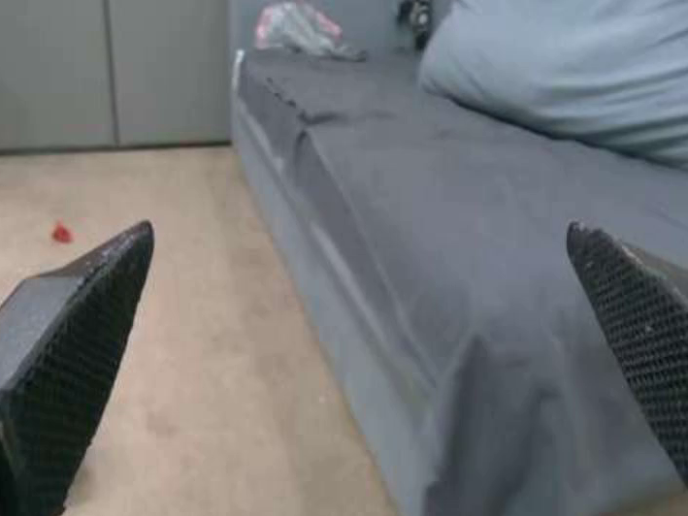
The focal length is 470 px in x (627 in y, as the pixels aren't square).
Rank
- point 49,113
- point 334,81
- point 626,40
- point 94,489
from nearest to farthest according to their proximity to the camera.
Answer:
point 94,489 < point 626,40 < point 334,81 < point 49,113

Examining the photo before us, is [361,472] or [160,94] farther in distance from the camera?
[160,94]

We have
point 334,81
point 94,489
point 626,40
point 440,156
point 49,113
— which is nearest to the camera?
point 94,489

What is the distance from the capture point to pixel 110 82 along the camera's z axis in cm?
145.4

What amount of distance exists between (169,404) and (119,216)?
609mm

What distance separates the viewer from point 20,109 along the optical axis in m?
1.384

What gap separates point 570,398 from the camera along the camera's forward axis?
16.82 inches

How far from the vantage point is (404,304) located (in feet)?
1.599

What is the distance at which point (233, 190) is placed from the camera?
4.462 ft

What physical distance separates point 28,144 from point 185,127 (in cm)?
48.4

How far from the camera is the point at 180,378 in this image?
2.452 ft

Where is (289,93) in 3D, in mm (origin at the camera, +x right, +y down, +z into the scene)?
(-108, -241, 910)

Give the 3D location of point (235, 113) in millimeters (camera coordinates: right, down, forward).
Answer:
(-362, -358, 1533)

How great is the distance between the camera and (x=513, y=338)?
411 mm

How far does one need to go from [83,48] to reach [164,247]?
69.5 centimetres

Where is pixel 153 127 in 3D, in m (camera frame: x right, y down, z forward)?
(-0.644, -0.331, 1.549)

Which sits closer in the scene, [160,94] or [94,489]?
[94,489]

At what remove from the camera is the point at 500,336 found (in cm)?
40.9

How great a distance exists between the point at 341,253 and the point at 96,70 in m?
1.186

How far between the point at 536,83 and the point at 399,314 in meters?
0.588

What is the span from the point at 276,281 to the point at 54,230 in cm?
54.3

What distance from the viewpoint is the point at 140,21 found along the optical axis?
1.429 meters

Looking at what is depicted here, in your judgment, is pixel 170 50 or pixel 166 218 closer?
pixel 166 218
